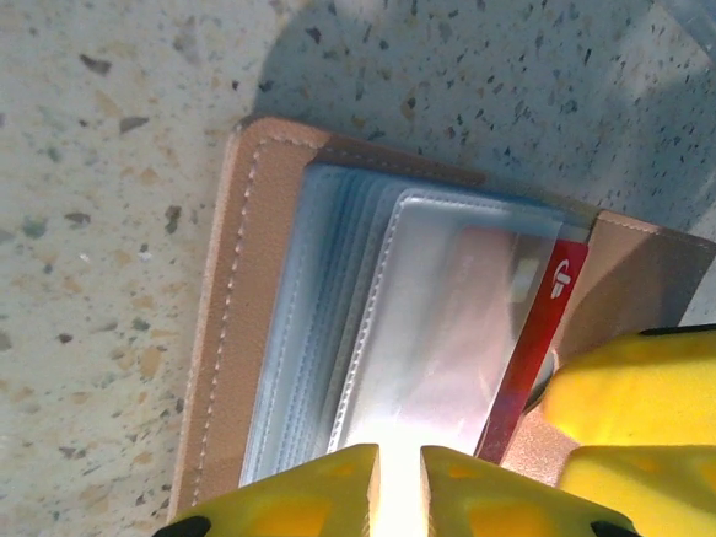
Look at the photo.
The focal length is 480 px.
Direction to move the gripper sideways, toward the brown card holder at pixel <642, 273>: right.
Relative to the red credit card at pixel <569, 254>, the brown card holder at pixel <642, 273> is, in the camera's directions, 3.5 centimetres right, 0.3 centimetres down and 3.1 centimetres forward.
